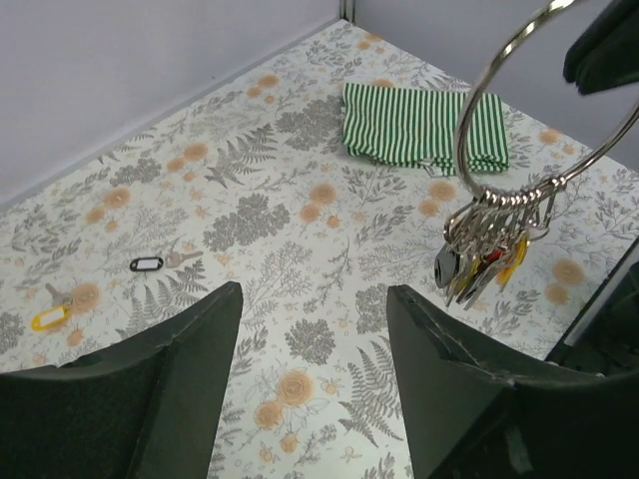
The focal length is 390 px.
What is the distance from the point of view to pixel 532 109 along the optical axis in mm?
708

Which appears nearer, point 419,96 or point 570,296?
point 570,296

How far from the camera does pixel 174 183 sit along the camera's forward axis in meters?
0.626

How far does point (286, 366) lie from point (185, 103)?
0.541 metres

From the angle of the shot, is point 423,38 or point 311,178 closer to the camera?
point 311,178

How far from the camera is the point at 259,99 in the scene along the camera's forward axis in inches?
28.68

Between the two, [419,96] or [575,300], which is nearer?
[575,300]

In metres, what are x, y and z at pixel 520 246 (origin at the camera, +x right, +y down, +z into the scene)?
(0.098, 0.001, 0.191)

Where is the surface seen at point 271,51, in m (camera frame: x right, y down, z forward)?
(-0.107, -0.407, 0.812)

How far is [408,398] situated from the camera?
122 mm

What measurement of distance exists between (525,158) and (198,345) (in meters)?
0.660

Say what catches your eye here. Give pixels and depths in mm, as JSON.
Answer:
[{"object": "yellow tag", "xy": [49, 317], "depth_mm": 506}, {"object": "black tag", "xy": [146, 264], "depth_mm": 543}, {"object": "green-and-white striped cloth", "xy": [424, 125], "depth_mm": 654}]

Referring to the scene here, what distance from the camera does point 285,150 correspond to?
0.655 m

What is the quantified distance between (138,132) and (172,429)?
724 mm

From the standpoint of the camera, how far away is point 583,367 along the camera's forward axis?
440 mm

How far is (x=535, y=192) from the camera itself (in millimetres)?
166

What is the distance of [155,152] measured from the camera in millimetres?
664

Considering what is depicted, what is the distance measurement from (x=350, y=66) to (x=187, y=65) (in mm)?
314
